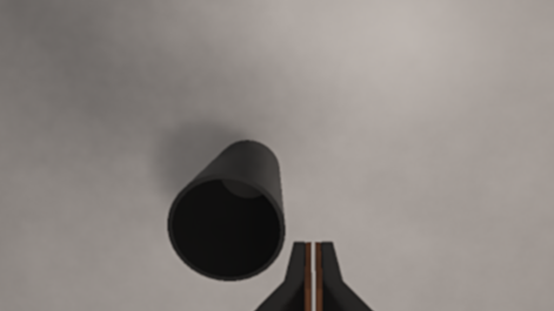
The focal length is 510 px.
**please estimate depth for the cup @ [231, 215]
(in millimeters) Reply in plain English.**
The z-distance from the camera to the cup @ [231, 215] is 378 mm.

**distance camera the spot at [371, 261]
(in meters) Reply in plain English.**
From where the picture was taken, the spot at [371, 261] is about 0.419 m away.

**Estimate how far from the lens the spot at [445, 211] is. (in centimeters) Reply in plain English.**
The spot at [445, 211] is at a depth of 40.0 cm.

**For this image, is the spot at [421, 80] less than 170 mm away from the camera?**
no

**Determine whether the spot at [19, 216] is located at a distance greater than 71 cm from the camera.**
no

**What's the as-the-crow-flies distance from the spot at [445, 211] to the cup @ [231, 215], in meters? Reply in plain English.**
The real-world distance between the spot at [445, 211] and the cup @ [231, 215] is approximately 0.168 m.

